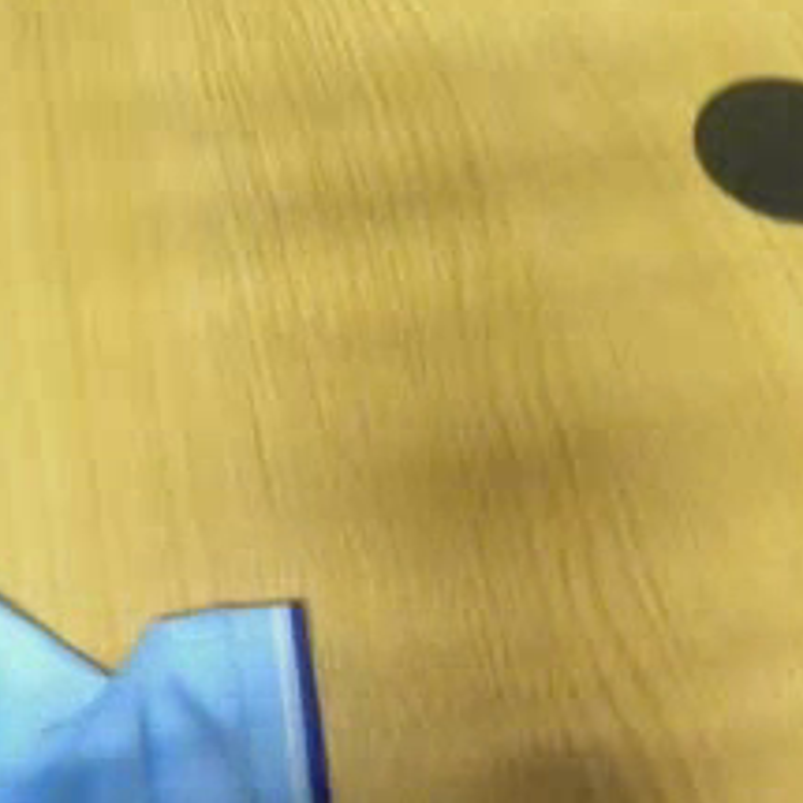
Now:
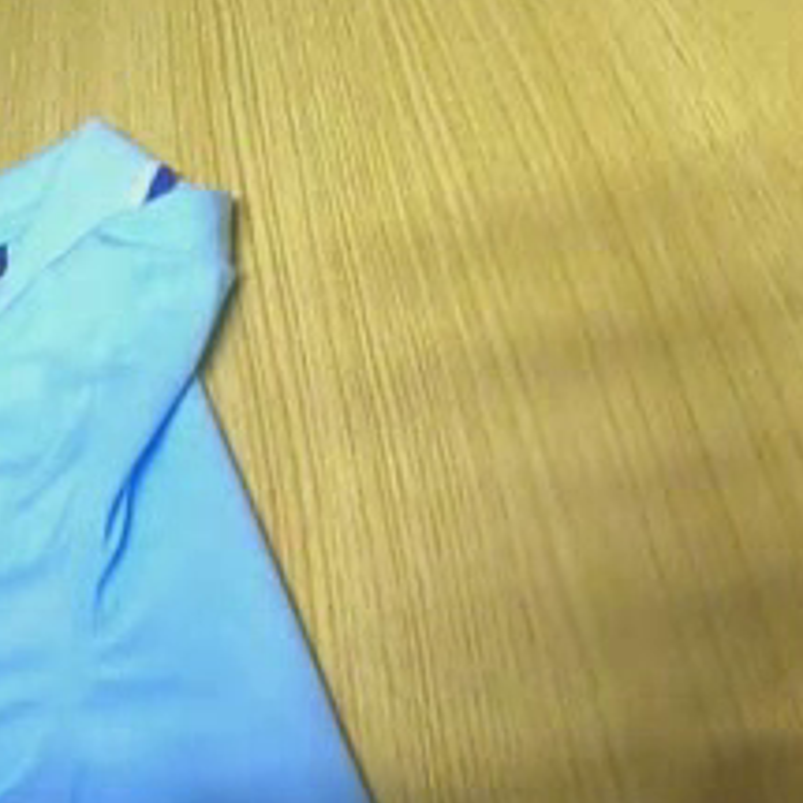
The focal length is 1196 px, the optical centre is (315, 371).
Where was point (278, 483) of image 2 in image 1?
out of view
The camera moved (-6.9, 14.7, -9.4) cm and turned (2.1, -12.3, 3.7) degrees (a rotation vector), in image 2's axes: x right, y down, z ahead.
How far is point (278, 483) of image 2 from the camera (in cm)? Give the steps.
Same point in image 1: out of view, so can't triangulate
Depth by eye: about 30.5 cm
